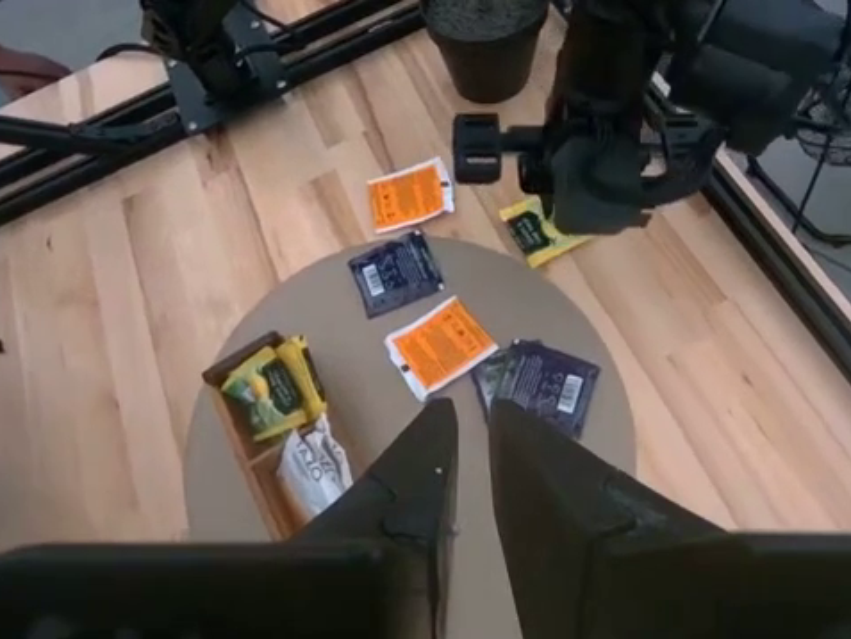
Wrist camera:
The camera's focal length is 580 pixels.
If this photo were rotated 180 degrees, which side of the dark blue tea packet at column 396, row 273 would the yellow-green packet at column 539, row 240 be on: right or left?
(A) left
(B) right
(A)

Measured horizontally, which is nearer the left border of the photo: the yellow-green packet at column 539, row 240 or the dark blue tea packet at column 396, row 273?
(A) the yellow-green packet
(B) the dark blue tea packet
(B)

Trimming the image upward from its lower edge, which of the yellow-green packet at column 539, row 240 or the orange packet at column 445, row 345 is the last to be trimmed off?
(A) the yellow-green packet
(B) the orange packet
(A)

